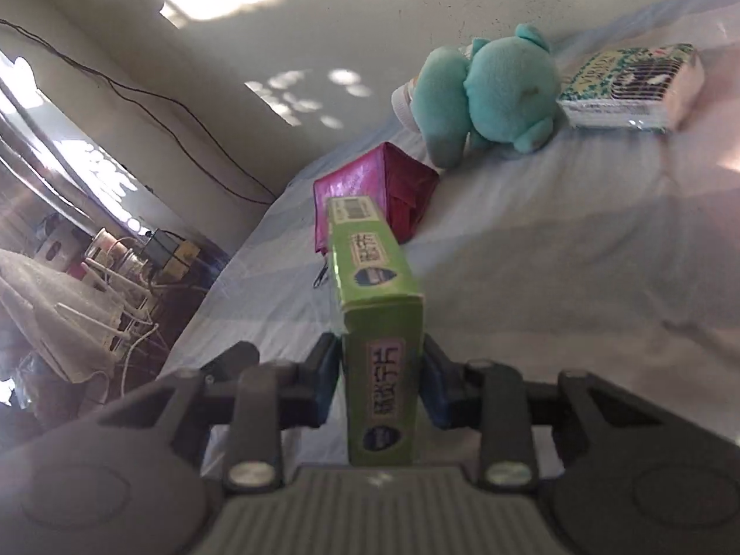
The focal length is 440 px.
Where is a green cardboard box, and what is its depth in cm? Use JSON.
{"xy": [371, 299], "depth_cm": 11.1}
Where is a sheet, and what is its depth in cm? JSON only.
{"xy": [673, 267], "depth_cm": 13.8}
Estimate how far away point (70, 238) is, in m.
1.220
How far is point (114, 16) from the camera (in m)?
0.581
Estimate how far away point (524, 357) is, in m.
0.167
